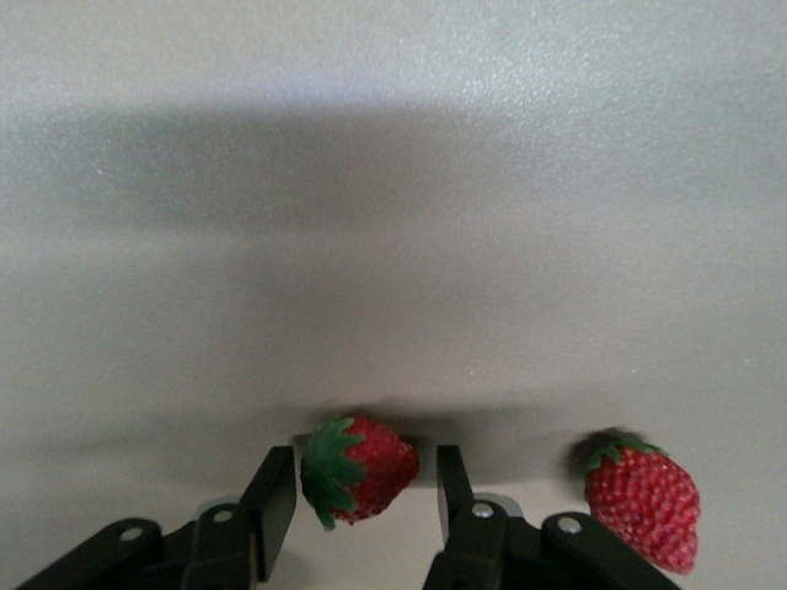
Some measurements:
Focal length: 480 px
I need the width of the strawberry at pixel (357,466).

About 0.032 meters, judging by the image.

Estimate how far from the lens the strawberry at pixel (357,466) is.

0.133 meters or so.

